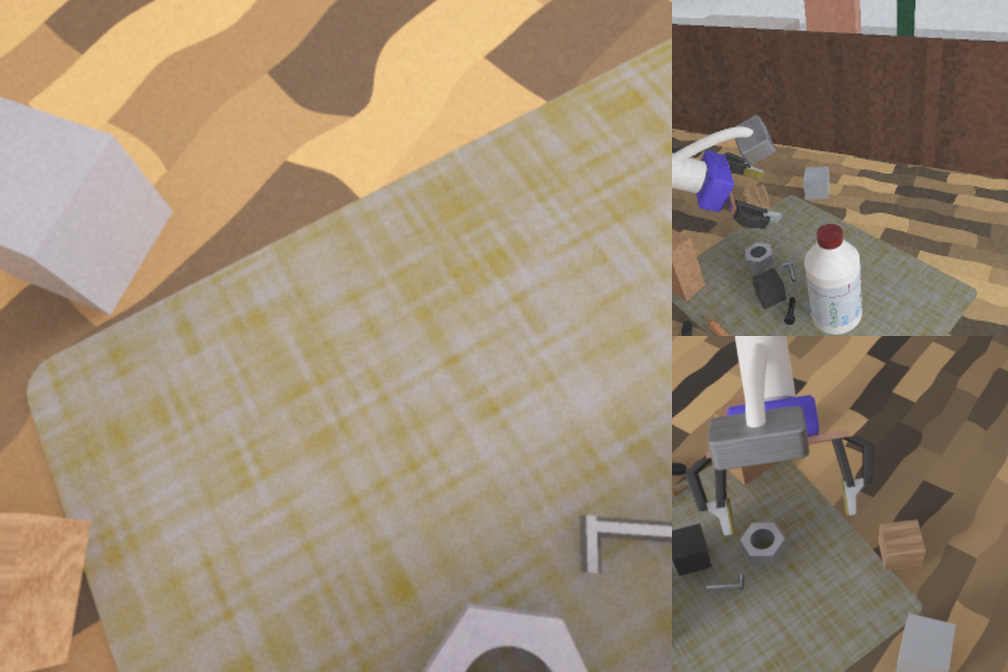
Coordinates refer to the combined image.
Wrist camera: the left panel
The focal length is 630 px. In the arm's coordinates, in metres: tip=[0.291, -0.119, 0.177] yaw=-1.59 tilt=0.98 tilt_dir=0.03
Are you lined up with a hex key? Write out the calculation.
Hex key: at (620, 531)
Where the gripper would land if it went straight down: (393, 544)
Offset right in the picture ≈ 0.062 m
Offset up in the picture ≈ 0.002 m
Picture right, in the arm's axes = (cos(yaw), sin(yaw)) = (cos(-1.59), sin(-1.59)) = (-0.019, -1.000)
Picture up, in the arm's axes = (-sin(yaw), cos(yaw)) = (1.000, -0.019)
Move = offset right × picture right + offset up × picture up = 0.062 × (-0.019, -1.000) + 0.002 × (1.000, -0.019) = (0.001, -0.062) m
New position = tip + move = (0.291, -0.119) + (0.001, -0.062) = (0.292, -0.181) m
Length of the move = √(0.001² + (-0.062)²) = 0.062 m
Lined up (within 0.02 m)? 0.062 ≥ 0.02, so no
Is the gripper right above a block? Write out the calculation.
Block: at (20, 600)
Where the gripper would land if it went straight down: (393, 544)
Offset right in the picture ≈ -0.089 m
Offset up in the picture ≈ -0.013 m
Picture right, in the arm's axes = (cos(yaw), sin(yaw)) = (cos(-1.59), sin(-1.59)) = (-0.019, -1.000)
Picture up, in the arm's axes = (-sin(yaw), cos(yaw)) = (1.000, -0.019)
Move = offset right × picture right + offset up × picture up = -0.089 × (-0.019, -1.000) + (-0.013) × (1.000, -0.019) = (-0.011, 0.089) m
New position = tip + move = (0.291, -0.119) + (-0.011, 0.089) = (0.280, -0.030) m
Length of the move = √((-0.011)² + 0.089²) = 0.090 m
Lined up (within 0.02 m)? 0.090 ≥ 0.02, so no
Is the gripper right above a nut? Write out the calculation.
Nut: at (507, 632)
Where the gripper would land if it went straight down: (393, 544)
Offset right in the picture ≈ 0.029 m
Offset up in the picture ≈ -0.020 m
Picture right, in the arm's axes = (cos(yaw), sin(yaw)) = (cos(-1.59), sin(-1.59)) = (-0.019, -1.000)
Picture up, in the arm's axes = (-sin(yaw), cos(yaw)) = (1.000, -0.019)
Move = offset right × picture right + offset up × picture up = 0.029 × (-0.019, -1.000) + (-0.020) × (1.000, -0.019) = (-0.021, -0.029) m
New position = tip + move = (0.291, -0.119) + (-0.021, -0.029) = (0.270, -0.148) m
Length of the move = √((-0.021)² + (-0.029)²) = 0.036 m
Lined up (within 0.02 m)? 0.036 ≥ 0.02, so no
